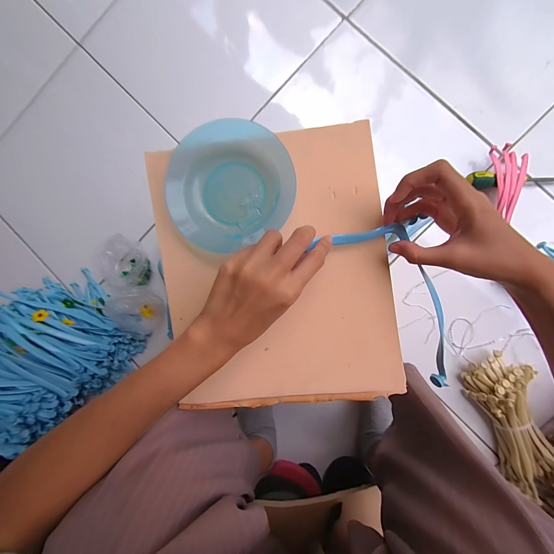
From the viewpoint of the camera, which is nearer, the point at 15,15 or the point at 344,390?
the point at 344,390

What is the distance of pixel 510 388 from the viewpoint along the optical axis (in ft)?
1.418

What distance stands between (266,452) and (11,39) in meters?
1.493

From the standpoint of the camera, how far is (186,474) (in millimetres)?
225

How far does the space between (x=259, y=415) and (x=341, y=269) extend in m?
0.360

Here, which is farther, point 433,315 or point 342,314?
point 433,315

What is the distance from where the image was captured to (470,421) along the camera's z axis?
48.9cm

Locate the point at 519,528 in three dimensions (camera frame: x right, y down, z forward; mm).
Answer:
(154, 160, 166)

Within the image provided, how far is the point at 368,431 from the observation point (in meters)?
0.457

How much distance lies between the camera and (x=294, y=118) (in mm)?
508

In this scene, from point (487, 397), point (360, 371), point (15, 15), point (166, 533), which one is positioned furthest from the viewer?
point (15, 15)

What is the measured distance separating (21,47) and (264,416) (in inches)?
57.06

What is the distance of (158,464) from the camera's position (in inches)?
8.61

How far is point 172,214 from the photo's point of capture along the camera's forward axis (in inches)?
10.56

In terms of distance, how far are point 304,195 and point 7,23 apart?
4.416ft

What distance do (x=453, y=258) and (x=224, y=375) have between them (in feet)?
0.806

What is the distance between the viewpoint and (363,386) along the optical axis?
265mm

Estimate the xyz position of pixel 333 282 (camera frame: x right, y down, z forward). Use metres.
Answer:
(0.060, 0.005, 0.276)

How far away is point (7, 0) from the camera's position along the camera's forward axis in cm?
85.3

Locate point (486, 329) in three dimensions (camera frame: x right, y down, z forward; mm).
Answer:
(378, 96, 471)

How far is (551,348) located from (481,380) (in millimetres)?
295

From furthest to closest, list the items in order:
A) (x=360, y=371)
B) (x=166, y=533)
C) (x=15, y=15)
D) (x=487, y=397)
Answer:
(x=15, y=15), (x=487, y=397), (x=360, y=371), (x=166, y=533)

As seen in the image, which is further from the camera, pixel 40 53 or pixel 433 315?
pixel 40 53
